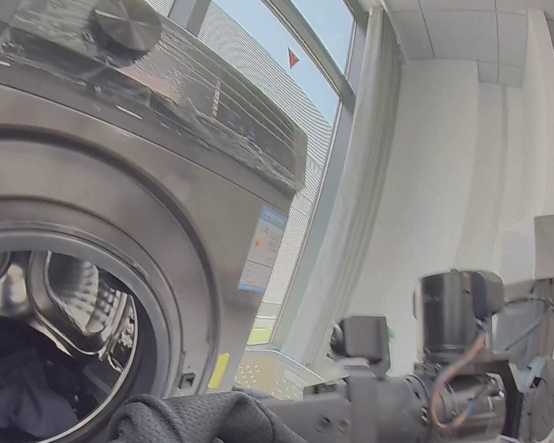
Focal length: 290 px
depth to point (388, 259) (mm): 2326
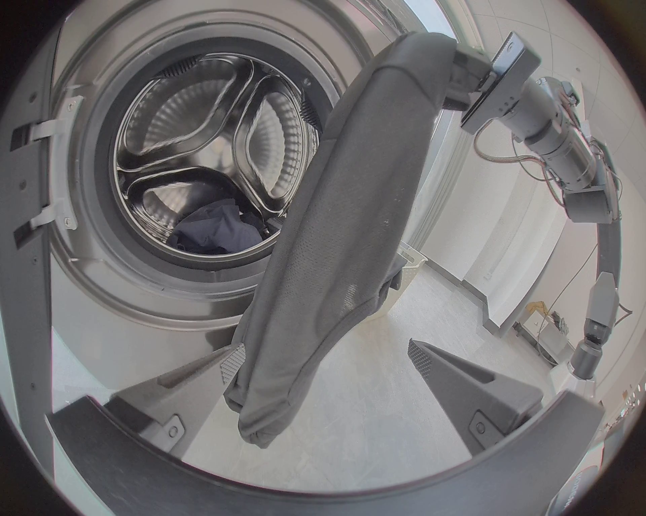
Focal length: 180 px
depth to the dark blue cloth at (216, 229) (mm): 300
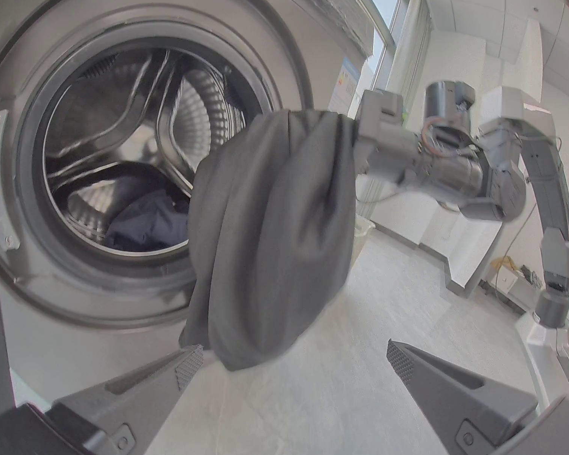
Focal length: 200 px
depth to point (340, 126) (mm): 149
